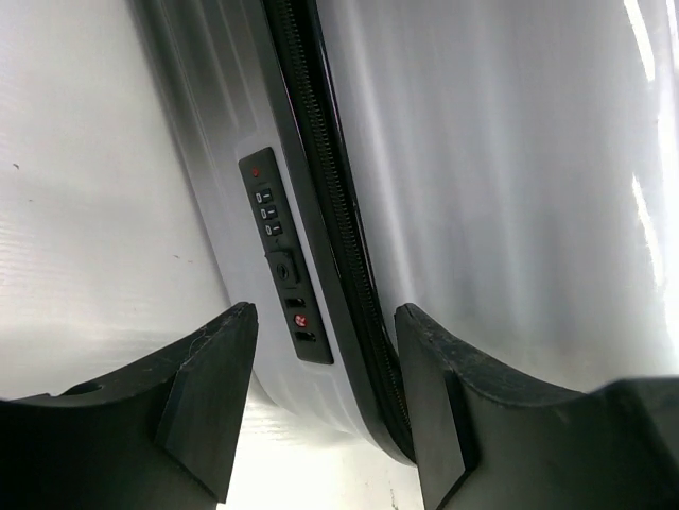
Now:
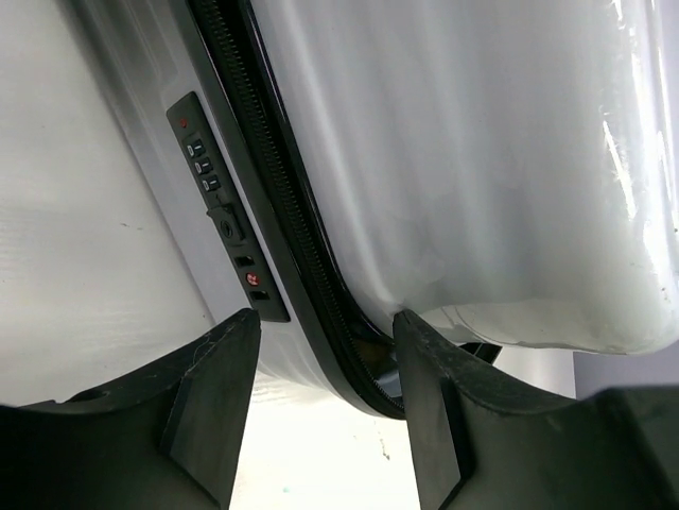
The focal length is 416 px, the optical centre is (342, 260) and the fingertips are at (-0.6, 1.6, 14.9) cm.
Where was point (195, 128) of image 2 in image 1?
[267, 178]
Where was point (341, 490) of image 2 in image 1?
out of view
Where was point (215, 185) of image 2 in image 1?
[278, 231]
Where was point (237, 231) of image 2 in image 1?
[293, 274]
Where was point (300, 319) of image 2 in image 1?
[344, 359]
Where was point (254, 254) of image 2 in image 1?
[306, 297]
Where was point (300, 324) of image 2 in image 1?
[344, 364]
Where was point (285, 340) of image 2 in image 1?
[324, 381]
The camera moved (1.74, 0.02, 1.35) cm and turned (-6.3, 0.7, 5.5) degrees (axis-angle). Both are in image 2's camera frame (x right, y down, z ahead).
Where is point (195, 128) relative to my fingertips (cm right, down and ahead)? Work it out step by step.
Same point in image 1: (267, 178)
Lens distortion: small
With the camera's turn undone = (267, 178) rotated by (6.3, -0.7, -5.5) degrees = (250, 137)
Disparity in x = 250 - 195 = 55 px
Pixels from centre = 250 - 342 = -92 px
Depth = (focal length * move right - pixels from centre * move ahead) / disparity = (416 * 1.74 - (-92) * 1.35) / 55 = (723.84 - (-124.2)) / 55 = 848.04 / 55 = 15.4 cm
Right of the camera = (x - centre x) * depth / focal length = (195 - 342) * 15.4 / 416 = -5.4 cm
Down from the camera = (y - centre y) * depth / focal length = (128 - 260) * 15.4 / 416 = -4.9 cm
From the fingertips = (right, down, depth) - fingertips = (-5.4, -4.9, 15.4) - (-0.6, 1.6, 14.9) = (-4.8, -6.5, 0.5) cm
Between the fingers? no
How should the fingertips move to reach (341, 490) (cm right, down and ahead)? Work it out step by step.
Same point in image 1: out of view, so can't triangulate
Depth: about 31.1 cm
Right of the camera = (x - centre x) * depth / focal length = (341 - 342) * 31.1 / 416 = -0.1 cm
Down from the camera = (y - centre y) * depth / focal length = (490 - 260) * 31.1 / 416 = 17.2 cm
From the fingertips = (right, down, depth) - fingertips = (-0.1, 17.2, 31.1) - (-0.6, 1.6, 14.9) = (0.5, 15.6, 16.2) cm
Between the fingers? no
